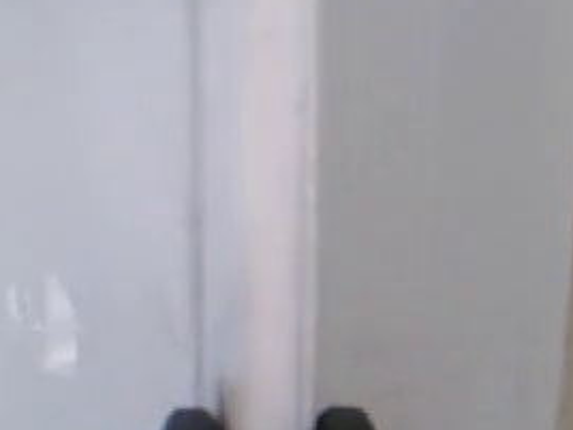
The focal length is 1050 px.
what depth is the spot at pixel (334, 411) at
11.6 cm

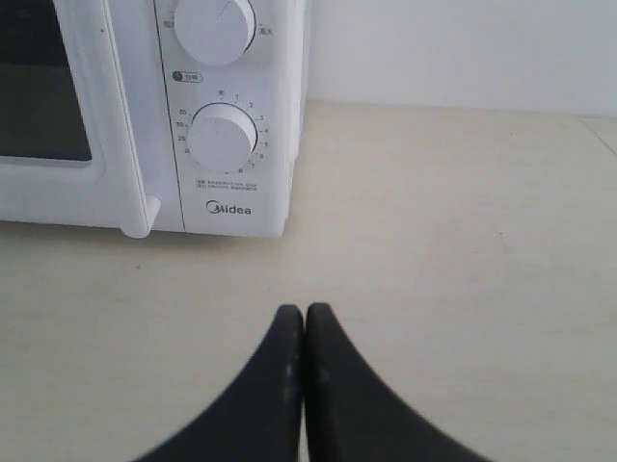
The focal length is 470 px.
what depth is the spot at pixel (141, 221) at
34.7 cm

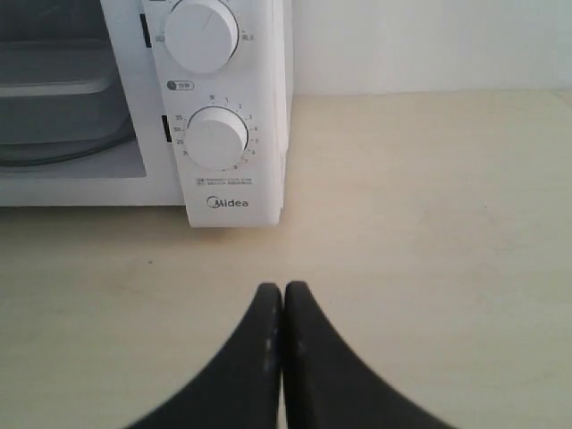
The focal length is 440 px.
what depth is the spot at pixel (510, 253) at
38.7 cm

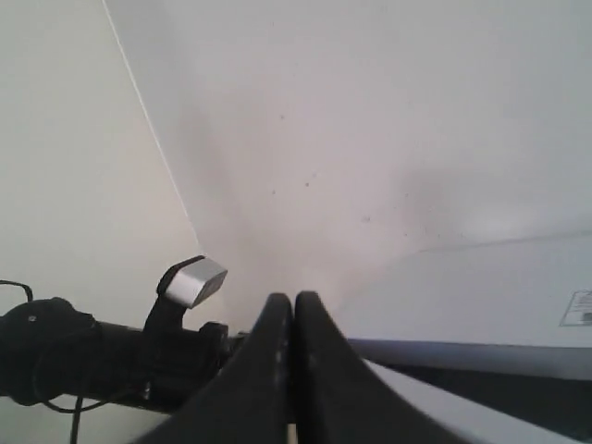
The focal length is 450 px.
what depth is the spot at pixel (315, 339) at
9.1 cm

